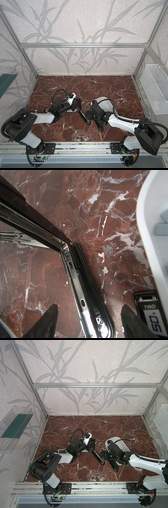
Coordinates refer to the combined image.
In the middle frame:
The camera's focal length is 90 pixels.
Operator: Could you work out how far sideways the hand must move to line up with the metal magazine at x=18, y=237 (cm)? A rough figure will do.
Robot: left 17
Operator: What horizontal-and-vertical displacement aligns the gripper with the white label at x=149, y=313 (cm)? A rough figure will do.
Robot: right 6; down 0
Operator: What's the distance from my viewpoint to the metal magazine at x=18, y=237 (cm)? A rough figure will do. Leave out the unit.
Robot: 24
Operator: In the camera's picture, would you move the gripper up or down to point at the metal magazine at x=18, y=237?
Robot: up
